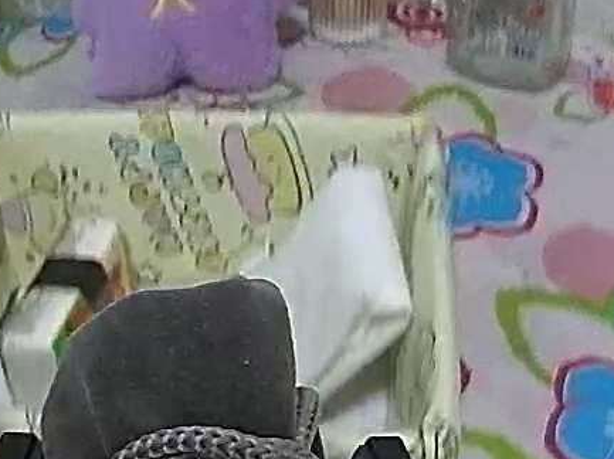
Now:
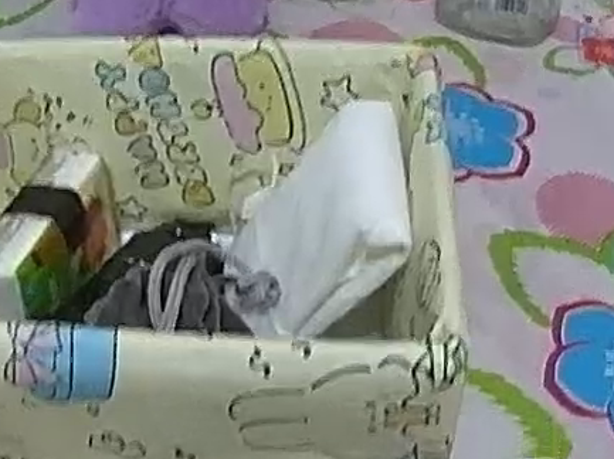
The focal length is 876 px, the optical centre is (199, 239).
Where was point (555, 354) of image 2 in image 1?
[556, 414]
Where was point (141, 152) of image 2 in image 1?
[155, 221]
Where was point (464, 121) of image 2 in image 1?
[474, 173]
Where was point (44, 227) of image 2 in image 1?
[72, 301]
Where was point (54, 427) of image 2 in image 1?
out of view
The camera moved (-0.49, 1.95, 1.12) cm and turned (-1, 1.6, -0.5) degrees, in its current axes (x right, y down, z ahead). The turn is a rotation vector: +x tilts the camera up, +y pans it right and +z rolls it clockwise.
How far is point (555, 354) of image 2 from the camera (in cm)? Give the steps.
In image 1: (556, 414)
Lens distortion: too large to triangulate
Estimated depth: about 30.9 cm
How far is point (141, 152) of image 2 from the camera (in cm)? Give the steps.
In image 1: (155, 221)
Lens distortion: small
With the camera's turn undone = (155, 221) rotated by (1, -1.6, 0.5) degrees = (131, 205)
Disparity in y = 205 - 152 = 53 px
Pixels from centre = 205 - 239 = -34 px
Depth = (focal length * move down - pixels from centre * move ahead) / disparity = (876 * 1.95 - (-34) * 1.12) / 53 = (1708.2 - (-38.08)) / 53 = 1746.28 / 53 = 32.9 cm
